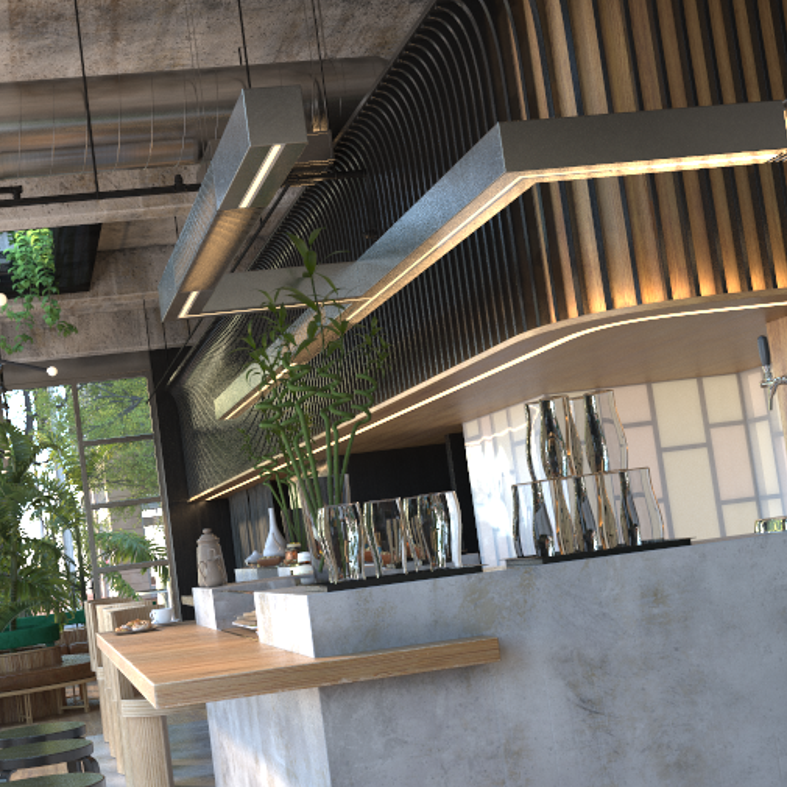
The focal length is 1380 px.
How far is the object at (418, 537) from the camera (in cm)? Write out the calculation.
Edges: (413, 497), (420, 570)
True size ≈ 19.0 cm
Size in the image = sqrt((420 - 413)^2 + (570 - 497)^2) = 73 px
Depth = focal length * true size / size in the image = 1380 * 19.0 / 73 = 359.2 cm
